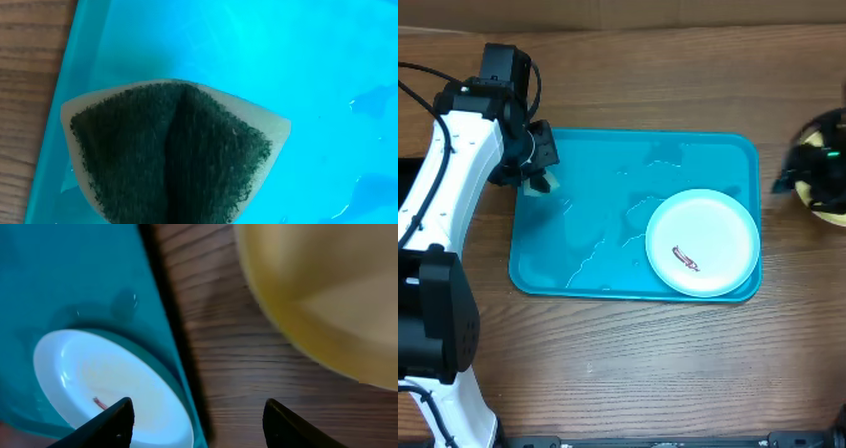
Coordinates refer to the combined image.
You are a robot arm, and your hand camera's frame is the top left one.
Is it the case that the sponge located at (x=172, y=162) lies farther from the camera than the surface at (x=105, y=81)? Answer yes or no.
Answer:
no
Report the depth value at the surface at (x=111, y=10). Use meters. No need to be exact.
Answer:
roughly 0.17 meters
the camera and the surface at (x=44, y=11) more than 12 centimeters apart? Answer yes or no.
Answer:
yes
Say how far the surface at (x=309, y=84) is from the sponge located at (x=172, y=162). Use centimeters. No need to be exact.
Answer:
roughly 14 centimeters
